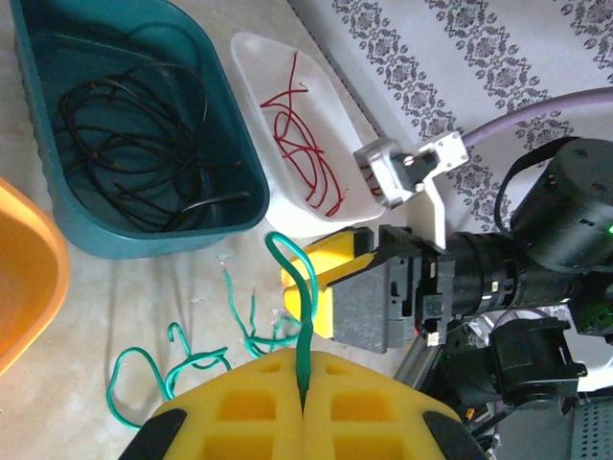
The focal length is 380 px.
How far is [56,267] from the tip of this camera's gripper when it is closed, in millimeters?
170

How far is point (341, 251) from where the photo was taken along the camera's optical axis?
11.11 inches

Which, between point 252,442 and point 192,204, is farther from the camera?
point 192,204

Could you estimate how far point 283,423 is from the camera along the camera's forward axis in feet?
0.198

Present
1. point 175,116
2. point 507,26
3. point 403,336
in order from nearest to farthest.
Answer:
point 403,336 < point 175,116 < point 507,26

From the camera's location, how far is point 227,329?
318 mm

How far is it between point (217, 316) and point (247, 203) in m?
0.101

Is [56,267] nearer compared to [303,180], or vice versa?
[56,267]

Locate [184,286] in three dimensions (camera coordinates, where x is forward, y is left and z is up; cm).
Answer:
(31.1, 9.6, -4.4)

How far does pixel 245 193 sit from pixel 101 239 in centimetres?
13.1

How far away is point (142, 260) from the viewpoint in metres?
0.298

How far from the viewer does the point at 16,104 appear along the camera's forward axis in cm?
28.5

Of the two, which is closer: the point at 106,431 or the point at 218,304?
the point at 106,431

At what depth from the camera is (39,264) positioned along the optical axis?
21.3 cm

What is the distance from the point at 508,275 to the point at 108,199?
0.298 meters

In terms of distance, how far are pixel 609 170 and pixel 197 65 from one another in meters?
0.349

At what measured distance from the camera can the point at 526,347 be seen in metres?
0.392

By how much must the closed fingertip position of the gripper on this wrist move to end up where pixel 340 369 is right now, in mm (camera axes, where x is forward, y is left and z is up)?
(-13, -8, 5)

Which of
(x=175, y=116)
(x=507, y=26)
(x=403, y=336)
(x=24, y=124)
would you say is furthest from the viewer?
(x=507, y=26)

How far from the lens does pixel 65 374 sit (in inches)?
9.15

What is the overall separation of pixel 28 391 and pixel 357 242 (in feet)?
0.750

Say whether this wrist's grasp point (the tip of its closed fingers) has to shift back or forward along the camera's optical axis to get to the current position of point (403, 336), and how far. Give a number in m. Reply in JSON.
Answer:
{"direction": "forward", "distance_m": 0.138}

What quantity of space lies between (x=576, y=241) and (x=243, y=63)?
1.269 ft

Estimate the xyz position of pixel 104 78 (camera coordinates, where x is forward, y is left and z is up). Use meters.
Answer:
(0.338, 0.177, 0.140)

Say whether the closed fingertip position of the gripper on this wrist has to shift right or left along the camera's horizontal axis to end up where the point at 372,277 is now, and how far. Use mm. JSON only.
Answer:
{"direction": "right", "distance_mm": 40}

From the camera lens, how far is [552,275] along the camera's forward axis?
0.250 meters

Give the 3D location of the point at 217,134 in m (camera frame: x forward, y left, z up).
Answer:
(0.362, 0.079, 0.095)
